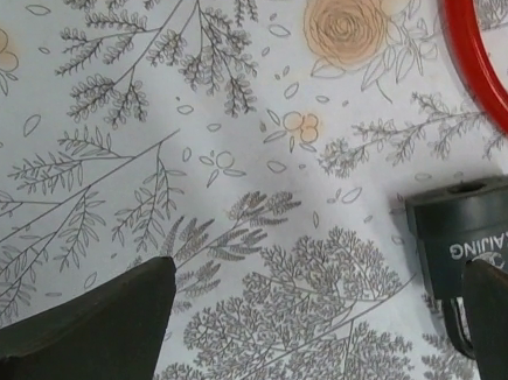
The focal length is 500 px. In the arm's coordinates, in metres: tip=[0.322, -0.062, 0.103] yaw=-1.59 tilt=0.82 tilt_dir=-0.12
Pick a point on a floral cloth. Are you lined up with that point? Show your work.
Floral cloth: pixel (132, 89)
Where the gripper would land if it went straight down: (299, 229)
Gap right in the picture ≈ -0.076 m
Gap up in the picture ≈ 0.065 m
Picture right, in the arm's axes = (cos(yaw), sin(yaw)) = (cos(-1.59), sin(-1.59)) = (-0.019, -1.000)
Picture up, in the arm's axes = (-sin(yaw), cos(yaw)) = (1.000, -0.019)
Move = gap right × picture right + gap up × picture up = -0.076 × (-0.019, -1.000) + 0.065 × (1.000, -0.019) = (0.066, 0.075) m
Goal = tip + move = (0.322, -0.062) + (0.066, 0.075) = (0.388, 0.013) m
Length of the move = √(0.066² + 0.075²) = 0.100 m
Lined up (within 0.02 m)? 0.100 ≥ 0.02, so no
